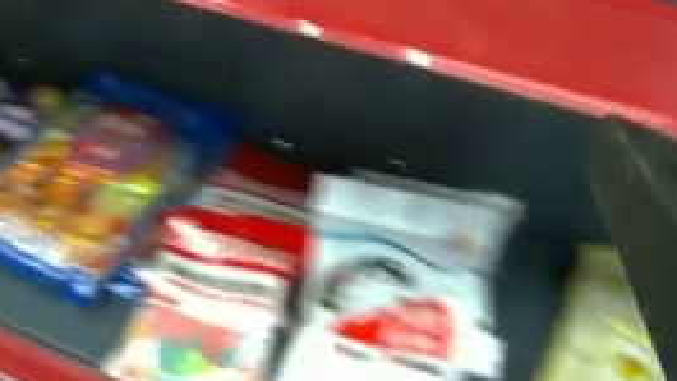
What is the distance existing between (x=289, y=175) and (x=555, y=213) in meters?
0.234

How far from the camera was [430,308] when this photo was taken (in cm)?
66.3

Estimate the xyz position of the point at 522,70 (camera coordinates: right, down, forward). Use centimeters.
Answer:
(6.2, -4.2, 30.6)

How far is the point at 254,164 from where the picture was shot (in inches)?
31.82

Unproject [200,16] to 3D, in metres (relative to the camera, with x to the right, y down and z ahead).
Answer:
(-0.125, -0.158, 0.757)

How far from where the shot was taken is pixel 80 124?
780 millimetres

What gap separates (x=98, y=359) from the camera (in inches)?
25.36

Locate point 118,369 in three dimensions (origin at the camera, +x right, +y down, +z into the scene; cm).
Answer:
(-16.8, 13.7, 63.4)

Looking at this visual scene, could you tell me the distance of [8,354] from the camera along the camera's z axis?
2.141ft

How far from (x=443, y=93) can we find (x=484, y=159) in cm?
7.4

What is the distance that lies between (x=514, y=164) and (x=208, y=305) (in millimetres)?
289

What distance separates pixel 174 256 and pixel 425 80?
0.254 m

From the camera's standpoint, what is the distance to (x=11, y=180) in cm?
72.3

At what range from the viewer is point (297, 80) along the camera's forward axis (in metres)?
0.769

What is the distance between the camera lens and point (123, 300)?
0.679m

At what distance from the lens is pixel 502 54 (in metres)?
0.306
